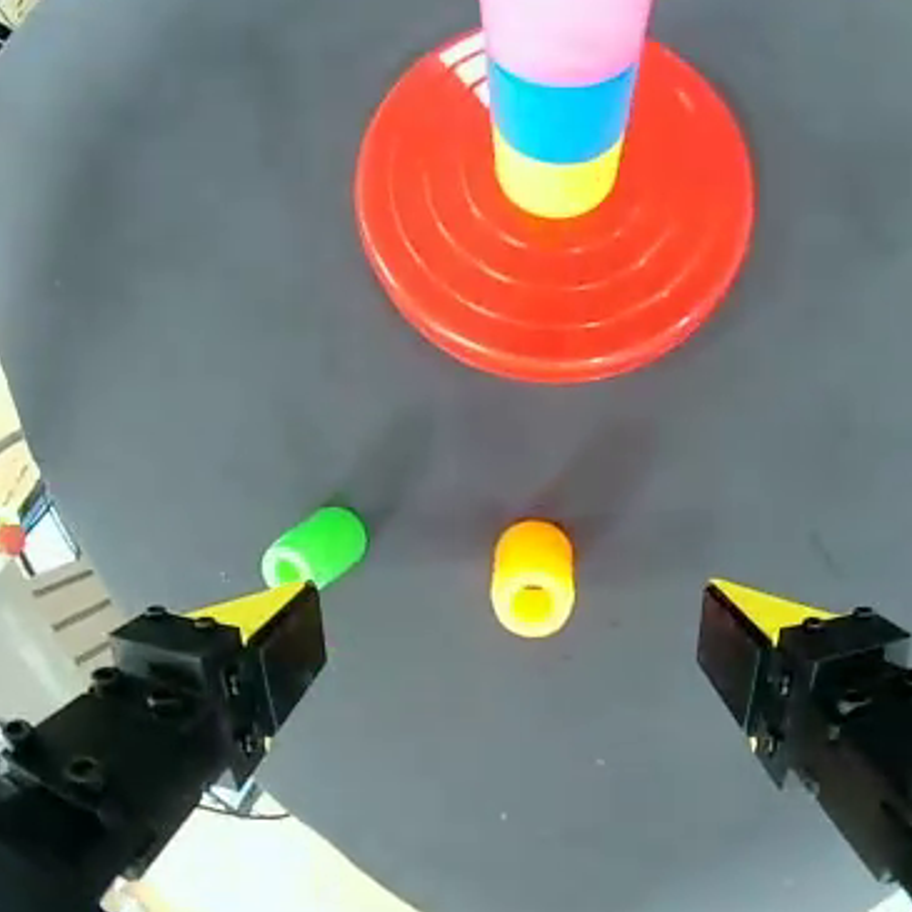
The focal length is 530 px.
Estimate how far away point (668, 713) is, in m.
0.217
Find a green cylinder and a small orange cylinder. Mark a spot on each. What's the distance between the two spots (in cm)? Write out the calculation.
Green cylinder: at (323, 545), depth ~ 18.9 cm
Small orange cylinder: at (535, 565), depth ~ 17.5 cm
Gap in the image plane ~ 8.2 cm
Depth gap = 18.9 - 17.5 = 1.4 cm
Total distance = sqrt(gap in the image plane**2 + depth gap**2) = sqrt(8.2**2 + 1.4**2) = 8.3 cm
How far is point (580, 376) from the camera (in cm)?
20.3
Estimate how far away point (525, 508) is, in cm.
22.0
